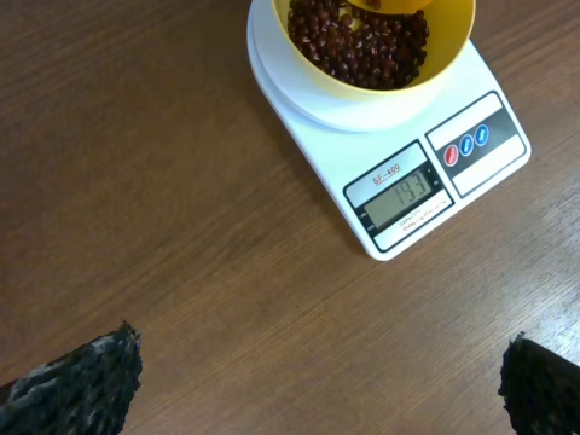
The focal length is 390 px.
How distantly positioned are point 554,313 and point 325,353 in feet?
0.608

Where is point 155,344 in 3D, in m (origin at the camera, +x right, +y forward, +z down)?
(-0.093, 0.282, 0.089)

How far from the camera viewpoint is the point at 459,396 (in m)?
0.285

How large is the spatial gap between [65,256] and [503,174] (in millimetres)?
321

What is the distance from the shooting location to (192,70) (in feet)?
0.976

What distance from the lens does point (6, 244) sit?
0.933ft

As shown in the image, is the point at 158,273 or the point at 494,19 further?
the point at 494,19

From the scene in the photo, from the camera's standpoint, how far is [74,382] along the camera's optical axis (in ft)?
0.247

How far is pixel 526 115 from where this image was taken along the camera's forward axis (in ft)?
0.994

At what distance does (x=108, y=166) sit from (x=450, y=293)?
0.879ft

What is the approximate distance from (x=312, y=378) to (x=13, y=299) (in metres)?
0.211

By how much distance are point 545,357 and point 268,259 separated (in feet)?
0.725

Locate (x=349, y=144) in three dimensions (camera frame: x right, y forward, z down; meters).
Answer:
(0.042, 0.273, -0.051)

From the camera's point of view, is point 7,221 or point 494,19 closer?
point 7,221

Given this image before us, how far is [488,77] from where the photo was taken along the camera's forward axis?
11.08 inches

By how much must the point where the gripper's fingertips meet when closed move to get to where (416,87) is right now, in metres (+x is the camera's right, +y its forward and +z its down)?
(0.063, 0.121, -0.107)

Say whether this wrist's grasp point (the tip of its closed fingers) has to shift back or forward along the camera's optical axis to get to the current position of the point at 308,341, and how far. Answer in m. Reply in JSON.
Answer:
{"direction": "forward", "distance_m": 0.190}

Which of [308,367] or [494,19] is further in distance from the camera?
[494,19]

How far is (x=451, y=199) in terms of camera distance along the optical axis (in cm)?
28.0

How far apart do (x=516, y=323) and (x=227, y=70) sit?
0.295 metres

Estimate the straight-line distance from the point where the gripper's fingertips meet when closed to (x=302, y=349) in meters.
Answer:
0.199

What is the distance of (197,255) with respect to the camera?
0.287 metres

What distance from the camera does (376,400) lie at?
283 millimetres

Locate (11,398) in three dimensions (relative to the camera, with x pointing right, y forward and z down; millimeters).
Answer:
(-44, 67, 29)

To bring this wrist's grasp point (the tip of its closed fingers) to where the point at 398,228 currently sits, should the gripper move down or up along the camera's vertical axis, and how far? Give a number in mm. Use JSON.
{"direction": "up", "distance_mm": 26}
